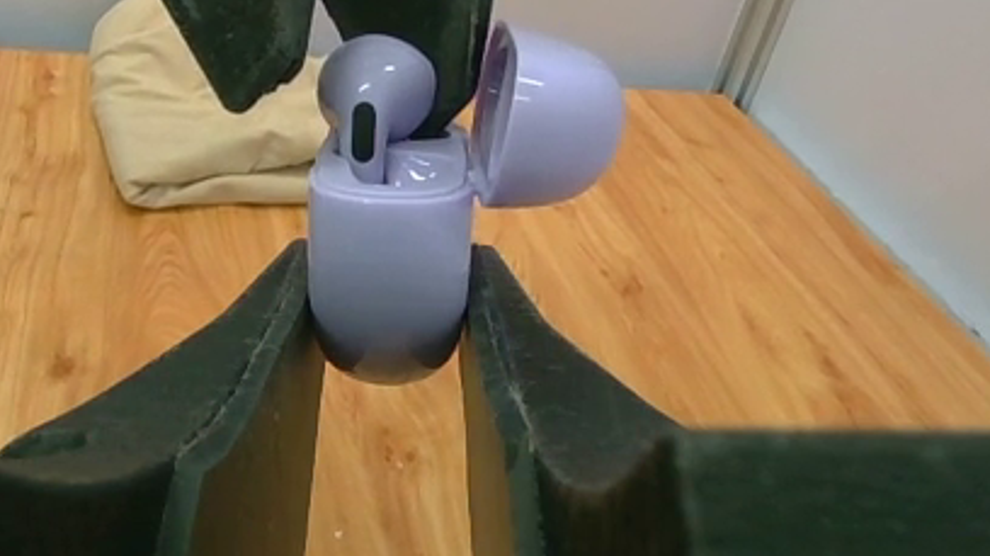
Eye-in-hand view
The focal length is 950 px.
What's the earbud at (379, 81)'s width, in inches? Reply in plain English. -> The earbud at (379, 81) is roughly 0.6 in across.
which one is more distant the earbud at (379, 81) or the beige cloth at (180, 149)
Reply in plain English. -> Of the earbud at (379, 81) and the beige cloth at (180, 149), the one with the larger depth is the beige cloth.
Estimate how far from the lens the lavender charging case at (389, 246) is. [inches] Reply in plain English. -> The camera sees the lavender charging case at (389, 246) at a depth of 4.3 in.
